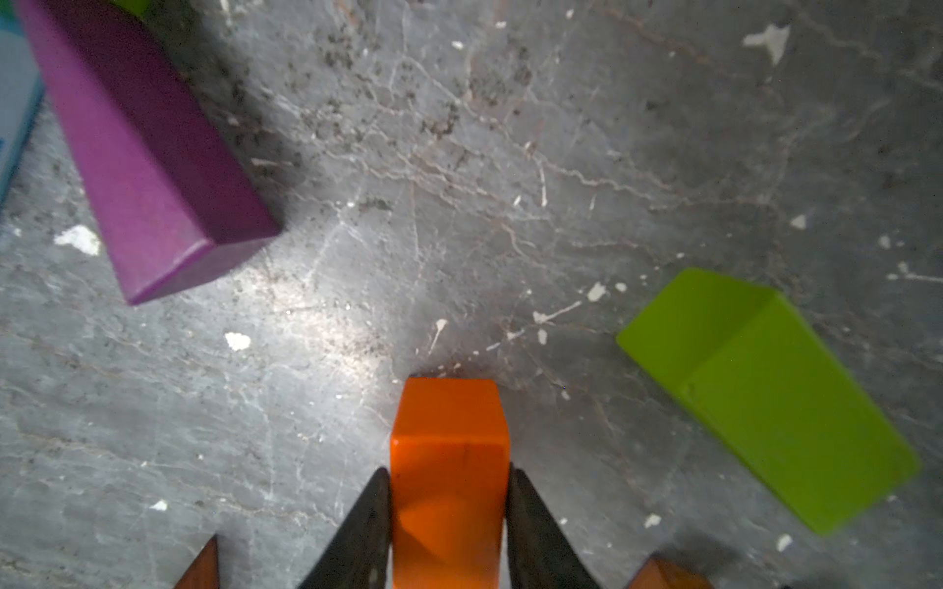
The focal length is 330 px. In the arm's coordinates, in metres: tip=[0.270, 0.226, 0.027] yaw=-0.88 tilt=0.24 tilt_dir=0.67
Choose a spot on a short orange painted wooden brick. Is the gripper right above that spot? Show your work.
Short orange painted wooden brick: pixel (449, 428)
Where the gripper would land: (456, 483)
Error right in the image ≈ -0.001 m
Error up in the image ≈ 0.022 m
Image right, in the arm's axes = (cos(yaw), sin(yaw)) = (cos(-0.88), sin(-0.88)) = (0.637, -0.771)
Image up, in the arm's axes = (-sin(yaw), cos(yaw)) = (0.771, 0.637)
Move = error right * image right + error up * image up = -0.001 * (0.637, -0.771) + 0.022 * (0.771, 0.637) = (0.016, 0.015) m
New position = tip + move = (0.270, 0.226) + (0.016, 0.015) = (0.286, 0.241) m
Distance to move = sqrt(0.016^2 + 0.015^2) = 0.022 m
Lined up (within 0.02 m)? 0.022 >= 0.02, so no
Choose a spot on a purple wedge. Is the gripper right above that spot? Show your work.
Purple wedge: pixel (153, 153)
Where the gripper would land: (456, 483)
Error right in the image ≈ -0.061 m
Error up in the image ≈ 0.082 m
Image right, in the arm's axes = (cos(yaw), sin(yaw)) = (cos(-0.88), sin(-0.88)) = (0.637, -0.771)
Image up, in the arm's axes = (-sin(yaw), cos(yaw)) = (0.771, 0.637)
Move = error right * image right + error up * image up = -0.061 * (0.637, -0.771) + 0.082 * (0.771, 0.637) = (0.024, 0.099) m
New position = tip + move = (0.270, 0.226) + (0.024, 0.099) = (0.294, 0.325) m
Distance to move = sqrt(0.024^2 + 0.099^2) = 0.102 m
Lined up (within 0.02 m)? 0.102 >= 0.02, so no
